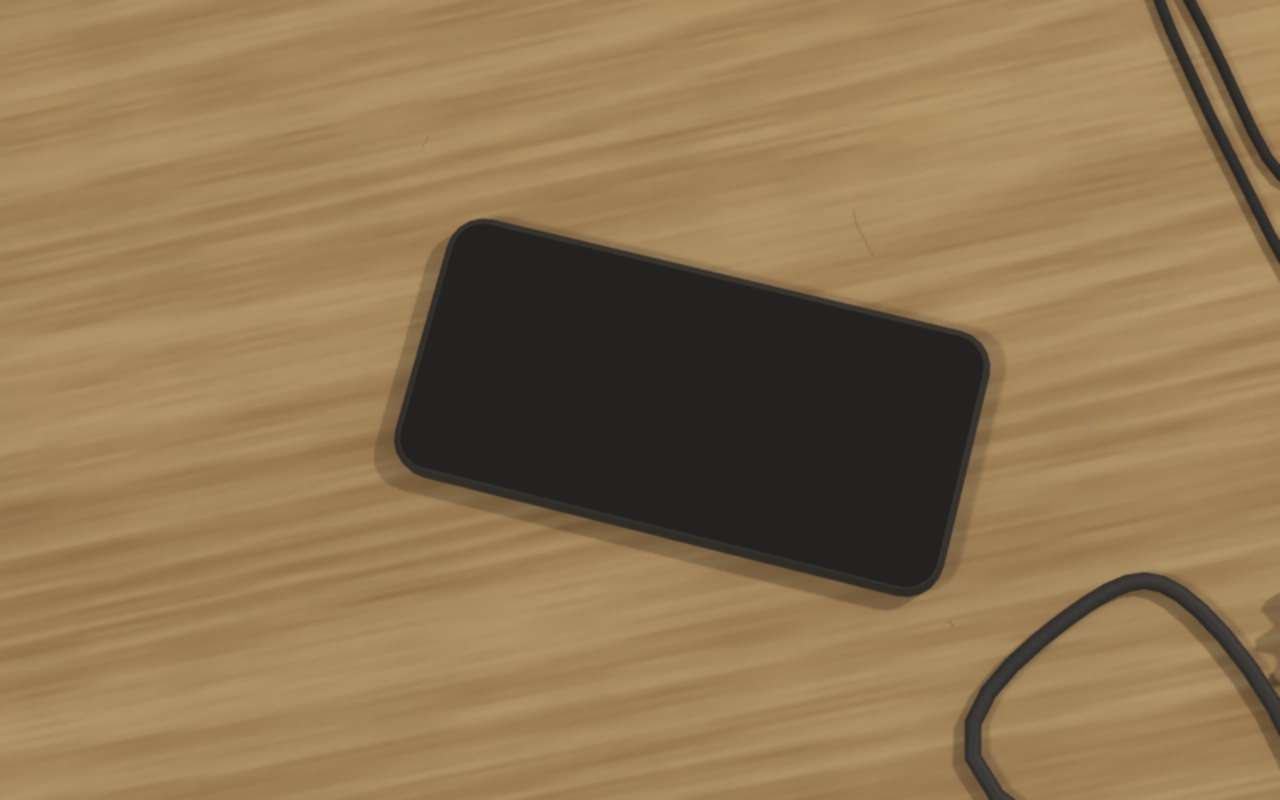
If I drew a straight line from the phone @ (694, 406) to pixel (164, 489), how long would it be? 15.2 cm
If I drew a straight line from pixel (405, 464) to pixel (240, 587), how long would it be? 5.8 cm
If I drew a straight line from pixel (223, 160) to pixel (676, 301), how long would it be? 14.0 cm
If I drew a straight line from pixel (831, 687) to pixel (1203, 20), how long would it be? 21.7 cm
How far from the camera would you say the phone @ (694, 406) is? 66.5 cm
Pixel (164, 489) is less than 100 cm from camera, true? yes
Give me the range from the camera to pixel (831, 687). 65.6 cm
